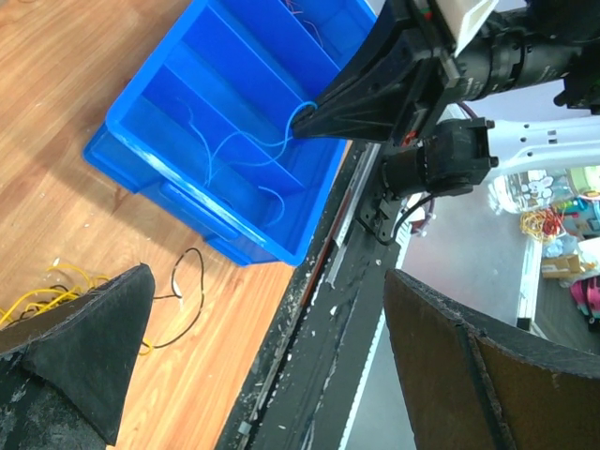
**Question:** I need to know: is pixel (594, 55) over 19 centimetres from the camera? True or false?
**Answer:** True.

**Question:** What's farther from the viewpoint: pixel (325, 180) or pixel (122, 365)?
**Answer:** Pixel (325, 180).

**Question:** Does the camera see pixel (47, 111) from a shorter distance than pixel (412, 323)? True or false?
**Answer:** False.

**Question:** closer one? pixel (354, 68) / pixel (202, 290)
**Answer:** Pixel (354, 68).

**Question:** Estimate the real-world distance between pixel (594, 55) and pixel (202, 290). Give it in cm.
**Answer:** ~36.3 centimetres.

